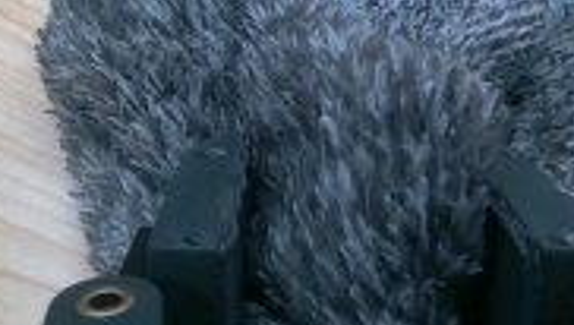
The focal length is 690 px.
Tell me the distance between the camera and the spot at [99, 184]. Answer in meters. No need to be exact.
0.11 m

how far is it the grey fuzzy cloth at [383, 86] to the spot at [304, 203]
Answer in meters. No need to be exact.
0.02 m

What's the camera depth reading for the grey fuzzy cloth at [383, 86]? Answer in meters. No need to be exact.
0.09 m

How far from the spot at [99, 184] is the spot at [184, 181]? Answer in meters. No need to be exact.
0.03 m

Which has the larger depth value, the spot at [304, 203] or the spot at [162, 159]?
The spot at [162, 159]

So how far away from us is the spot at [313, 67] in this picture? Answer in meters. No need to be exact.
0.09 m

